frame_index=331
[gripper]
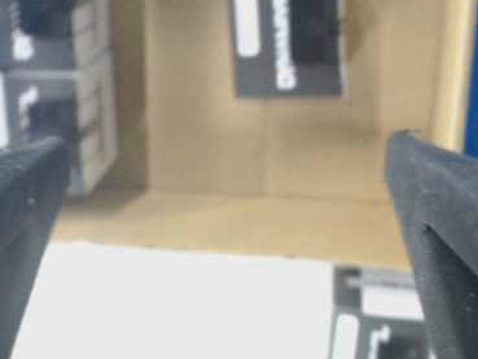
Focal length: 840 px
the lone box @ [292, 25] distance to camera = 35.9 centimetres
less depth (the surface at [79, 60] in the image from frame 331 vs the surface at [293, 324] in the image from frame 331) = The surface at [79, 60] in the image from frame 331
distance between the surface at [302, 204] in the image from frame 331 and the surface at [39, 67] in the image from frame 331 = 15.2 centimetres
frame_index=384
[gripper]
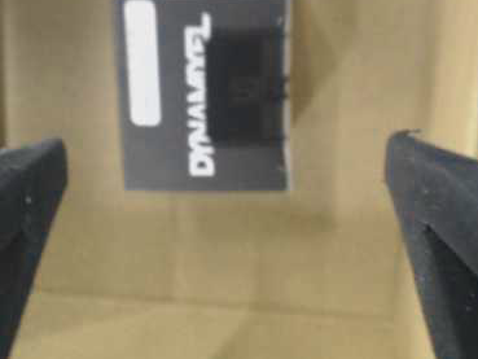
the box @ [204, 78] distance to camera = 23.3 centimetres
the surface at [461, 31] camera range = 23.3 centimetres
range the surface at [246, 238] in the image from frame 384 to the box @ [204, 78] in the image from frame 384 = 9.1 centimetres
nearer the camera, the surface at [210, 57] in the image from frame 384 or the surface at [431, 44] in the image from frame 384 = The surface at [210, 57] in the image from frame 384
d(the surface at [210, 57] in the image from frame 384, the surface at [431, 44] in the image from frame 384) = 8.4 centimetres
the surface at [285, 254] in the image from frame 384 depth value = 31.0 centimetres
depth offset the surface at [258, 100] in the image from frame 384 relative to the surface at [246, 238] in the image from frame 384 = -7.4 centimetres
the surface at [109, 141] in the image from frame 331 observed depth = 43.3 centimetres
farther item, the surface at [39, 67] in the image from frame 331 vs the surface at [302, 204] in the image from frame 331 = The surface at [302, 204] in the image from frame 331
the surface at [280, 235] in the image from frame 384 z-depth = 30.7 centimetres
